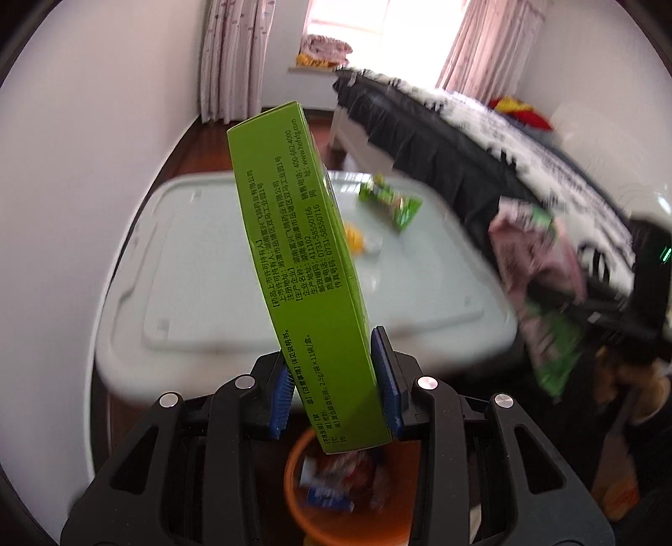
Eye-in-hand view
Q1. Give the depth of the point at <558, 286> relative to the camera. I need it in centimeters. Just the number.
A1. 13.7

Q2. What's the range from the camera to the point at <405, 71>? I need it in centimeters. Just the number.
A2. 174.7

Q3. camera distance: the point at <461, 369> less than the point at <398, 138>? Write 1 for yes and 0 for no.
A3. 1

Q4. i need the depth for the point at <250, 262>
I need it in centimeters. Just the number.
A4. 35.9

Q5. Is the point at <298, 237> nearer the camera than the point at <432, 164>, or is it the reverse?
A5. point at <298, 237>

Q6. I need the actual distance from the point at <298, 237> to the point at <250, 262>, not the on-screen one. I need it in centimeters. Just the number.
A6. 29.8

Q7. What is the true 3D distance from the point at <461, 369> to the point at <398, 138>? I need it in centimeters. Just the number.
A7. 67.8

